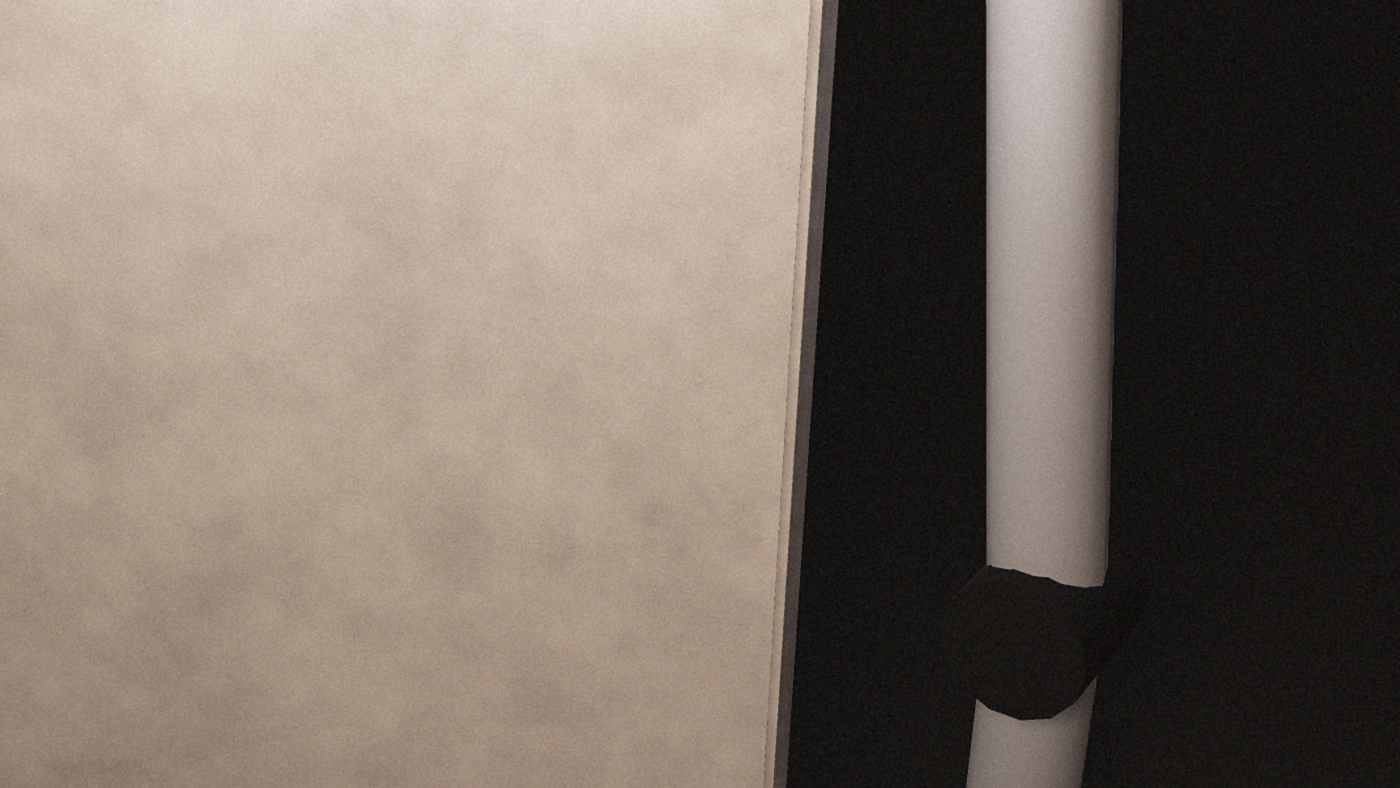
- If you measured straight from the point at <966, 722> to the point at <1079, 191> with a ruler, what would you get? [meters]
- 0.5 m
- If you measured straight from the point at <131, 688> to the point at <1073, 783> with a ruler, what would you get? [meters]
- 0.6 m
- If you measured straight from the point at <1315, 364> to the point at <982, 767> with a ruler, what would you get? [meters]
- 0.9 m
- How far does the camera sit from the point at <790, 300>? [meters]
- 0.9 m
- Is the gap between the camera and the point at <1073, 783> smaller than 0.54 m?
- nope
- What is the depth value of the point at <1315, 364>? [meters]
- 2.0 m
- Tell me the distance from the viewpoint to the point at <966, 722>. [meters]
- 1.5 m
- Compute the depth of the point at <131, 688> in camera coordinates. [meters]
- 1.1 m
